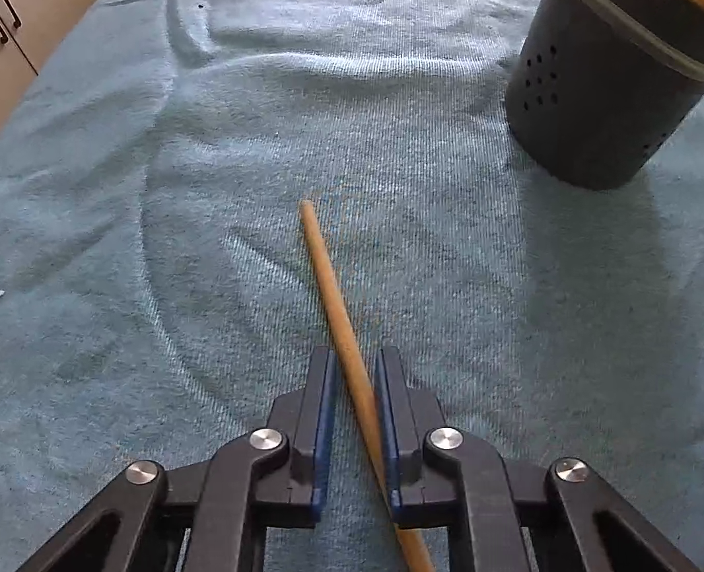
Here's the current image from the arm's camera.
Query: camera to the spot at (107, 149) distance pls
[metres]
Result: 0.163
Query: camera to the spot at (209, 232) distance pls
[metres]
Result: 0.146
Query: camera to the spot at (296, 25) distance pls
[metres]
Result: 0.190
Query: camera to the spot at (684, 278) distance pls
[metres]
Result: 0.136
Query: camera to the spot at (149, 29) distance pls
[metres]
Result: 0.198
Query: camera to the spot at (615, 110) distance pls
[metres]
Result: 0.109
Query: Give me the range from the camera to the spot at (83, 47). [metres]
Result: 0.199
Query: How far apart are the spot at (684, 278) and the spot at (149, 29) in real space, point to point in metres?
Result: 0.329
